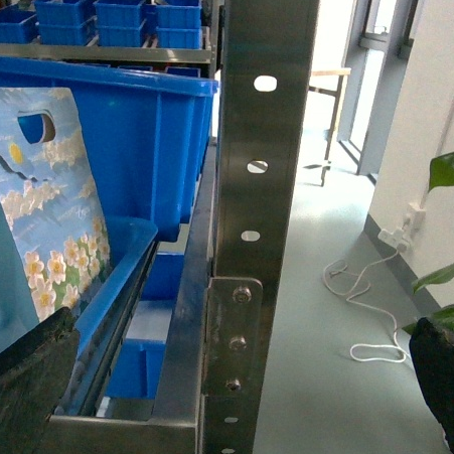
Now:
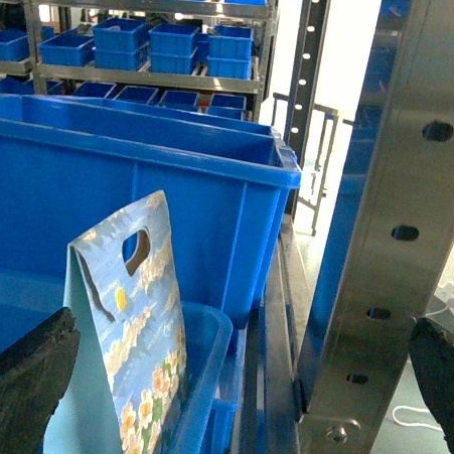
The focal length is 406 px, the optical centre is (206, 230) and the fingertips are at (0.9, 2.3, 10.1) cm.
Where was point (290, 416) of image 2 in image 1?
[202, 284]
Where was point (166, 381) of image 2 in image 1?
[83, 257]
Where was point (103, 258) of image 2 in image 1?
out of view
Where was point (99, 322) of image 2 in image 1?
out of view
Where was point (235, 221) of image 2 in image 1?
[154, 133]
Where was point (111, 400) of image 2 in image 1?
[12, 239]
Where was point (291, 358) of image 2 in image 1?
[209, 248]
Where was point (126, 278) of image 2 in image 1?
[23, 141]
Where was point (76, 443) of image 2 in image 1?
out of view
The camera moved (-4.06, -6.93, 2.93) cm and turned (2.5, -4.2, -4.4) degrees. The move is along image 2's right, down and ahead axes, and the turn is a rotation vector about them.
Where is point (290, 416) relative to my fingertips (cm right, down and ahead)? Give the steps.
Match in image 1: (202, 284)
Lens distortion: small
Corrected for the turn = (202, 284) rotated by (-2.5, 4.2, 4.4) degrees = (227, 303)
Parallax in y = 303 − 416 = -113 px
Pixels from centre = 303 − 230 = 73 px
Depth = (focal length × move down − pixels from centre × move ahead) ÷ parallax = (406 × (-6.93) − 73 × 2.93) ÷ (-113) = (-2813.58 − 213.89) ÷ (-113) = -3027.47 ÷ (-113) = 26.8 cm
Right of the camera = (x − centre x) × depth ÷ focal length = (290 − 206) × 26.8 ÷ 406 = 5.5 cm
Down from the camera = (y − centre y) × depth ÷ focal length = (416 − 230) × 26.8 ÷ 406 = 12.3 cm
Offset = (right, down, depth) − fingertips = (5.5, 12.3, 26.8) − (0.9, 2.3, 10.1) = (4.6, 10.0, 16.7) cm
Would closing now pinch that exact spot? no
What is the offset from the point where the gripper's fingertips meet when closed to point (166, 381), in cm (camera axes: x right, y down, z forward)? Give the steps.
Match in image 1: (83, 257)
Lens distortion: small
Corrected for the turn = (83, 257) rotated by (-2.5, 4.2, 4.4) degrees = (112, 266)
Parallax in y = 266 − 381 = -115 px
Pixels from centre = 266 − 230 = 36 px
Depth = (focal length × move down − pixels from centre × move ahead) ÷ parallax = (406 × (-6.93) − 36 × 2.93) ÷ (-115) = (-2813.58 − 105.48) ÷ (-115) = -2919.06 ÷ (-115) = 25.4 cm
Right of the camera = (x − centre x) × depth ÷ focal length = (166 − 206) × 25.4 ÷ 406 = -2.5 cm
Down from the camera = (y − centre y) × depth ÷ focal length = (381 − 230) × 25.4 ÷ 406 = 9.4 cm
Offset = (right, down, depth) − fingertips = (-2.5, 9.4, 25.4) − (0.9, 2.3, 10.1) = (-3.4, 7.1, 15.3) cm
Would closing now pinch that exact spot? no
